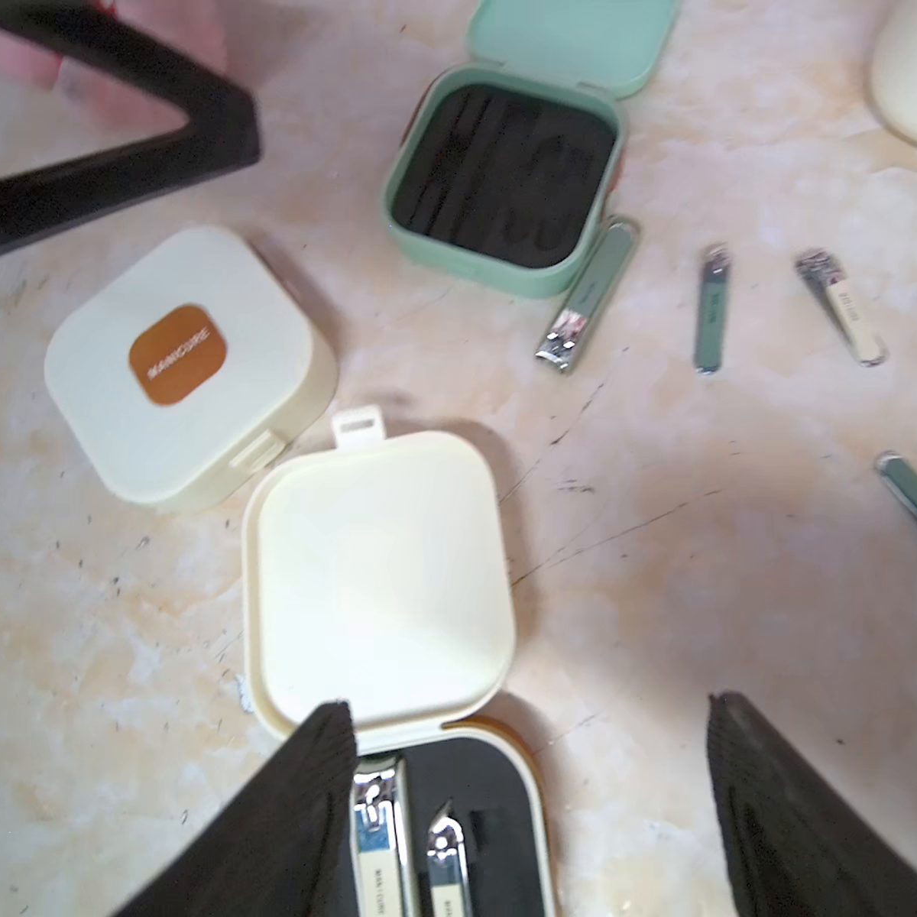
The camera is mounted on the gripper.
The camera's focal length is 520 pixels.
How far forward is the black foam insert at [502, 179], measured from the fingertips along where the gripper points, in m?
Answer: Looks like 0.240m.
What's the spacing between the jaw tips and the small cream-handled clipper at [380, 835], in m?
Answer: 0.136m from the fingertips.
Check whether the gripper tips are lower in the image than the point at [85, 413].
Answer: Yes.
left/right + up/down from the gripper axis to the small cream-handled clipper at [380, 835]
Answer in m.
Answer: Go 0.053m left and 0.116m down.
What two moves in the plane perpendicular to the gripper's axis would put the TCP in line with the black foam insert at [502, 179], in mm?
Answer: It's 12mm left and 87mm up.
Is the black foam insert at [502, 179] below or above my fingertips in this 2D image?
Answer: In the 2D image, the black foam insert at [502, 179] is above the fingertips.
